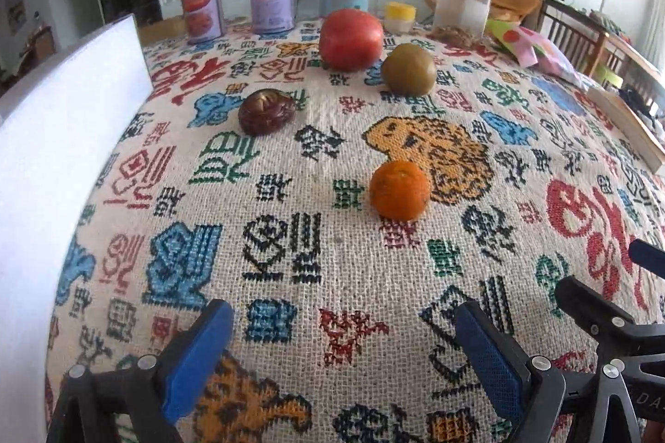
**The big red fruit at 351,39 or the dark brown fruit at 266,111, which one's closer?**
dark brown fruit

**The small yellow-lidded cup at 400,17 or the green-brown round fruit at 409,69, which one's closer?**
green-brown round fruit

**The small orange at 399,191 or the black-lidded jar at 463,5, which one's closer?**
small orange

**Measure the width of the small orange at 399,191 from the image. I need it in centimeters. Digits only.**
3.1

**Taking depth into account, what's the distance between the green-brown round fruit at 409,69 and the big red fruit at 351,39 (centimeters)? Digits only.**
6.1

